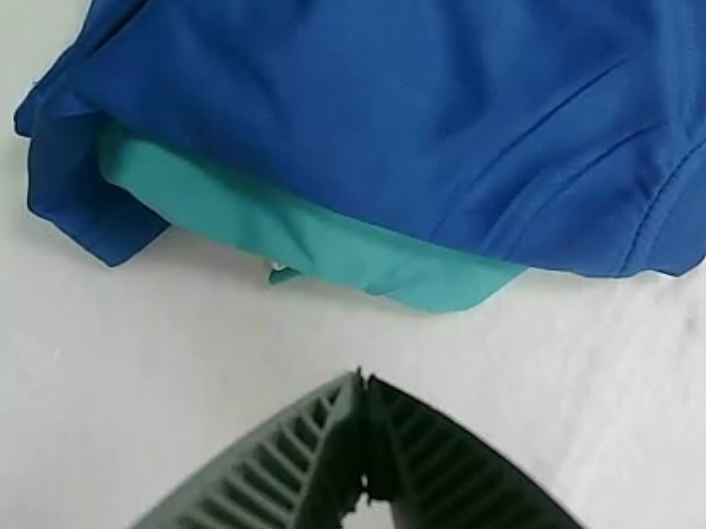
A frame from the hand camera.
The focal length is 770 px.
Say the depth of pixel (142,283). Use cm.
around 32.7 cm
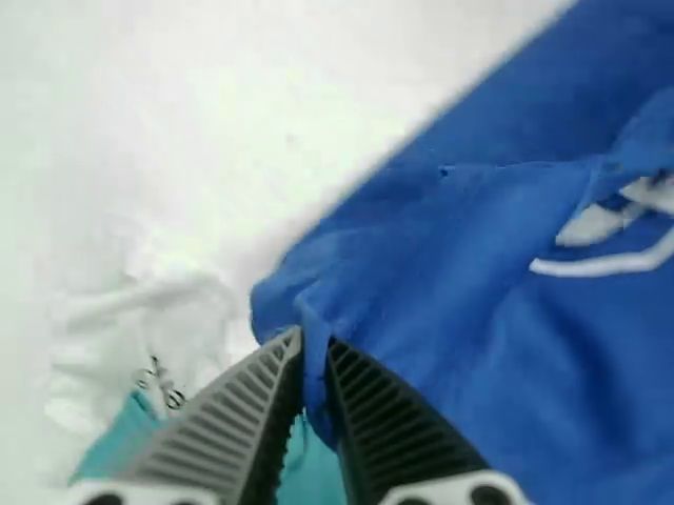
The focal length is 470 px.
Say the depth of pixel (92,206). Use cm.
around 26.7 cm
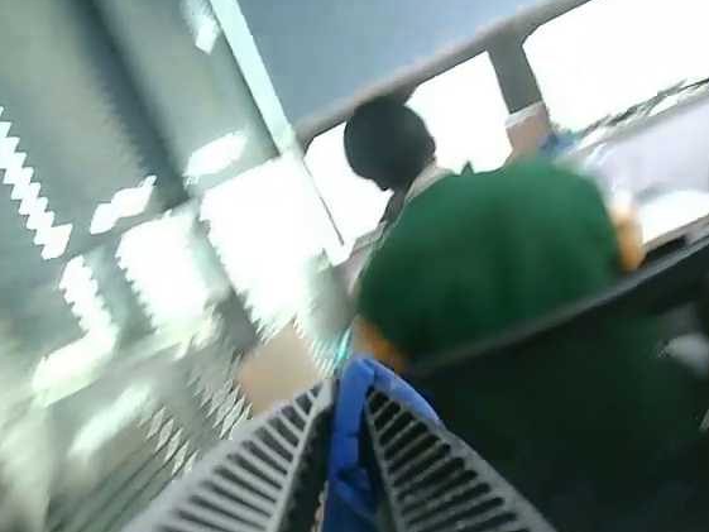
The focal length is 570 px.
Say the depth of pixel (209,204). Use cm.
around 144.6 cm
